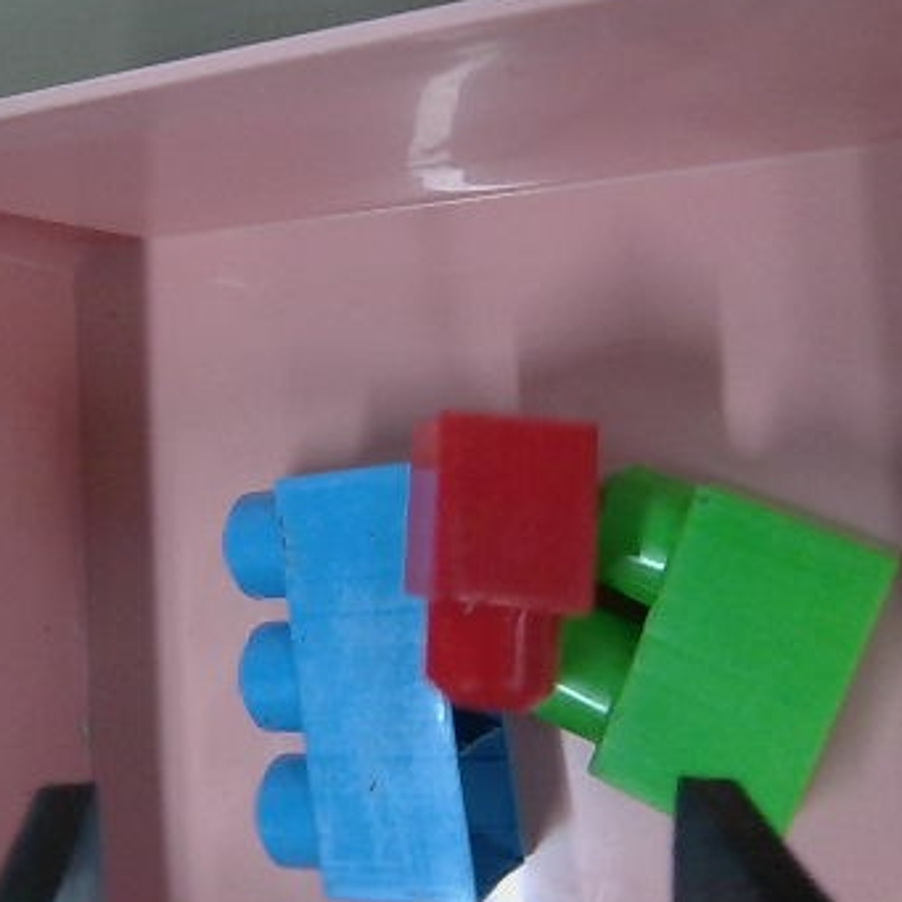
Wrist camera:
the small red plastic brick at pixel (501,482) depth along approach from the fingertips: 7.5 cm.
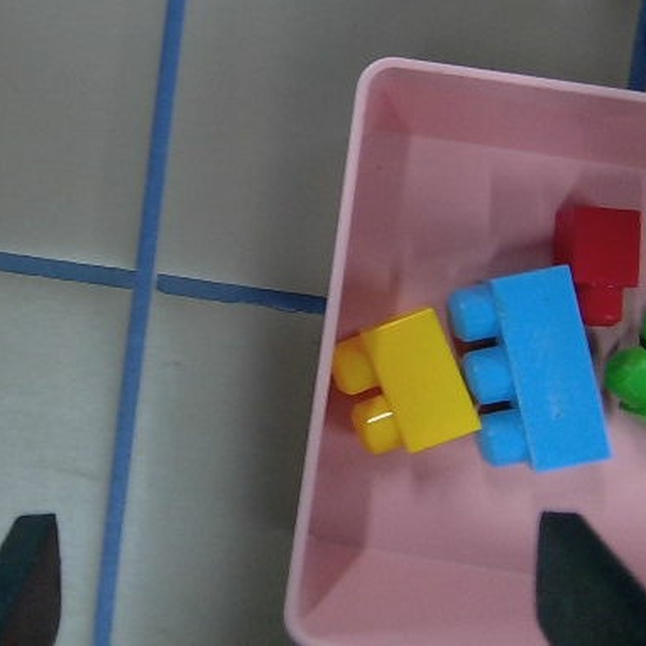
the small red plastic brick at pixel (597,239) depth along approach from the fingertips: 22.4 cm.
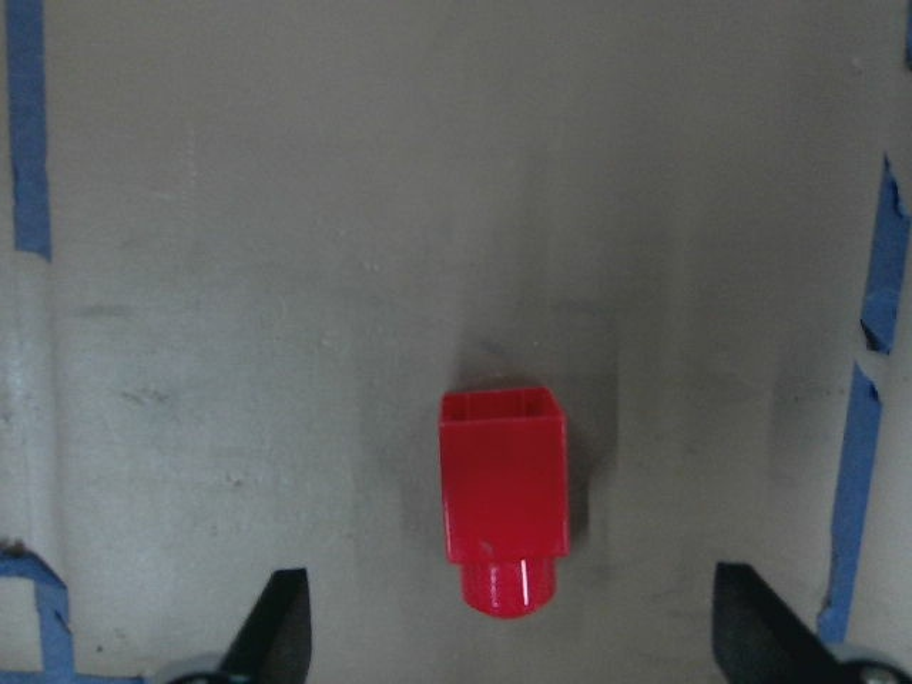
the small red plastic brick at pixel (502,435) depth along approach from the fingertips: 0.6 cm.
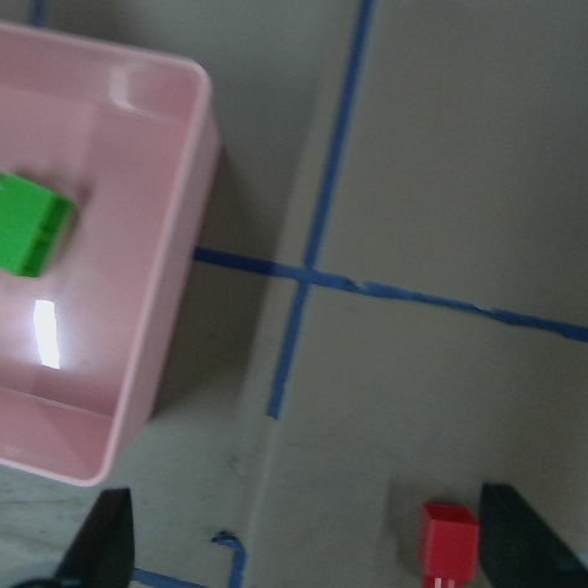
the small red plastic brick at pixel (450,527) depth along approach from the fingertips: 19.0 cm.
